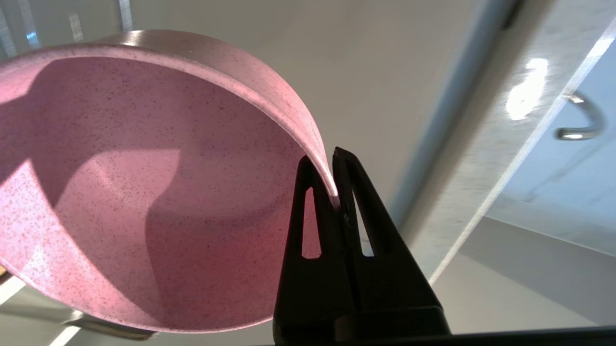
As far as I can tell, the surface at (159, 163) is 17 centimeters from the camera.
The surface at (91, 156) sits 15 centimeters from the camera.
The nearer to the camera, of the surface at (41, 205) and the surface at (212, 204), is the surface at (41, 205).
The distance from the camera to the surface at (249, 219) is 19 centimeters.
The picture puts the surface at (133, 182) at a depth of 17 centimeters.
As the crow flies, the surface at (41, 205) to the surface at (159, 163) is 5 centimeters.
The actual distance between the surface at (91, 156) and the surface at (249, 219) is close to 9 centimeters.
